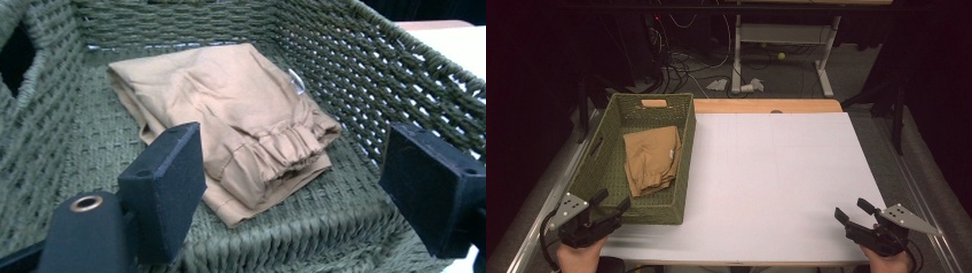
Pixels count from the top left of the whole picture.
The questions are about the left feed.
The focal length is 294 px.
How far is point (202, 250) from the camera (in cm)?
8.1
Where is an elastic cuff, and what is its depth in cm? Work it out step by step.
Location: (285, 149)
Opposite edges: (258, 162), (316, 139)
Span in the image = sqrt((316 - 258)^2 + (162 - 139)^2) = 62 px
Physical span ≈ 4.7 cm
Distance = focal length * physical span / span in the image = 294 * 4.7 / 62 = 22.3 cm
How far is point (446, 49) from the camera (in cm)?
53.0
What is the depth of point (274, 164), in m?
0.207
